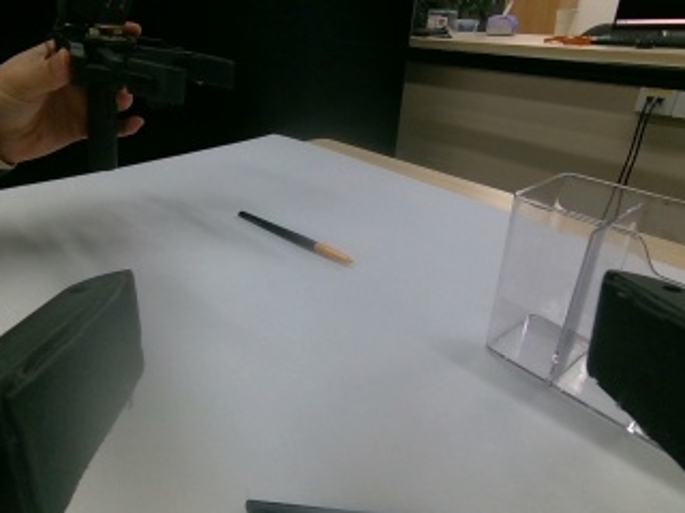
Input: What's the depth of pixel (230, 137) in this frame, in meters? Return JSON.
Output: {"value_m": 1.133}
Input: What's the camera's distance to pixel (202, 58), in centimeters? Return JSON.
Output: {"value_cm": 39.6}
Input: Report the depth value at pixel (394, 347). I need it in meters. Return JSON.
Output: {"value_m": 0.291}
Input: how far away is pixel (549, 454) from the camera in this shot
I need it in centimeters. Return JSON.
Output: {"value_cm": 22.3}
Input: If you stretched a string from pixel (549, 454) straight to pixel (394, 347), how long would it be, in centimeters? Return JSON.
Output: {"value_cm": 10.1}
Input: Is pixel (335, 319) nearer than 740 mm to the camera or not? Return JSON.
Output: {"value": true}
